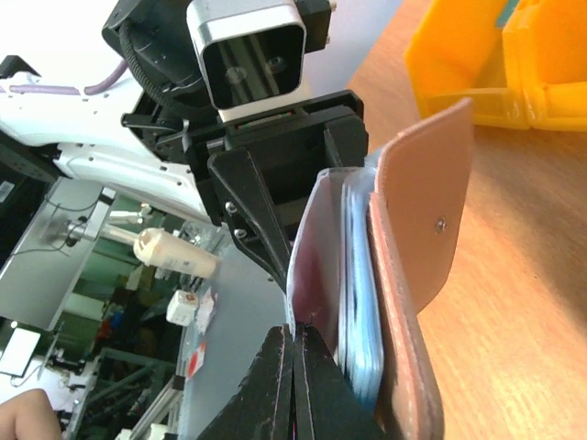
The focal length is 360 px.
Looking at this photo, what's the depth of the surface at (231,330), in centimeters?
The camera sees the surface at (231,330) at a depth of 63.3 centimeters.
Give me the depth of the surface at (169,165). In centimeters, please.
The distance between the lens and the surface at (169,165) is 42.4 centimeters.
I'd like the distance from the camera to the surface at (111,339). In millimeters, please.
Along the camera's viewing axis, the surface at (111,339) is 4343 millimeters out.
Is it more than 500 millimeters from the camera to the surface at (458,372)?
Nope
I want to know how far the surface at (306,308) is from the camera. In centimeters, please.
In camera coordinates, the surface at (306,308) has a depth of 10.2 centimeters.
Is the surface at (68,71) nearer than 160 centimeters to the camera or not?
Yep
